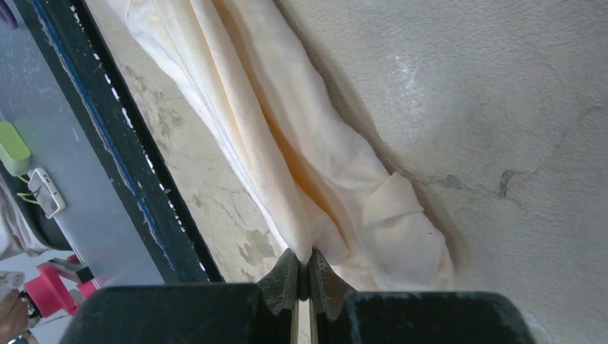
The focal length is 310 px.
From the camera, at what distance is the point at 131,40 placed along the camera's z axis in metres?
0.23

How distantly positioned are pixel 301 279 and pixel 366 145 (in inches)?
2.77

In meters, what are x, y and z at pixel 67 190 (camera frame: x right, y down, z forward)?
(-0.397, 0.024, 0.504)

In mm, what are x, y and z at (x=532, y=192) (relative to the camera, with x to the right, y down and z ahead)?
(82, 6, 113)

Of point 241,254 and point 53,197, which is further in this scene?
point 53,197

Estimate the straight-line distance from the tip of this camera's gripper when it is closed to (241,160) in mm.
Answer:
53

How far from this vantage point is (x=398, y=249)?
144 mm

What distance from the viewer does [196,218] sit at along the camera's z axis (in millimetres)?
287

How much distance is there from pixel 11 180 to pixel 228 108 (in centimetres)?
94.7

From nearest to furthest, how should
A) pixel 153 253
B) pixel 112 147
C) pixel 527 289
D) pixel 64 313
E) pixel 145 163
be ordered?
pixel 527 289 → pixel 145 163 → pixel 112 147 → pixel 153 253 → pixel 64 313

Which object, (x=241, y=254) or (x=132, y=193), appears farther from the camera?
(x=132, y=193)

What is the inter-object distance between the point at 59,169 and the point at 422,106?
56.3 cm

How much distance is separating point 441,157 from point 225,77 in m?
0.10

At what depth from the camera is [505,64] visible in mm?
103

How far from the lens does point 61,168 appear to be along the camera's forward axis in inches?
18.40

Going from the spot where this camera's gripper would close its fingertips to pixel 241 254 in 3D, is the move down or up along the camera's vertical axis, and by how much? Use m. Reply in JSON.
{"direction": "down", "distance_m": 0.030}

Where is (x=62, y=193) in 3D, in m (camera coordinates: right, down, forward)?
(-0.430, 0.031, 0.535)

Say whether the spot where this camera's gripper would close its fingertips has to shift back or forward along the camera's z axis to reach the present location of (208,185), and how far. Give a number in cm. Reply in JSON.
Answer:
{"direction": "forward", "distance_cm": 10.4}

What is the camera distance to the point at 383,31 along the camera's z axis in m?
0.12

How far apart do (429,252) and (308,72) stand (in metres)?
0.10

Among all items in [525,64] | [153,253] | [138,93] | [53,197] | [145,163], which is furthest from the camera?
[53,197]

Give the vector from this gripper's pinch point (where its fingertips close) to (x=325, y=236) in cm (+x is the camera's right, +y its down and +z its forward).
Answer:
(1.0, -0.7, 0.3)

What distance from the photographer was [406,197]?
0.14 m

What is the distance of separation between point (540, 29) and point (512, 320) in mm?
100

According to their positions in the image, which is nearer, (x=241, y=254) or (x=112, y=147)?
(x=241, y=254)

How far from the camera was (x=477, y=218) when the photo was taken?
0.425ft

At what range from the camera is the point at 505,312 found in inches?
1.26
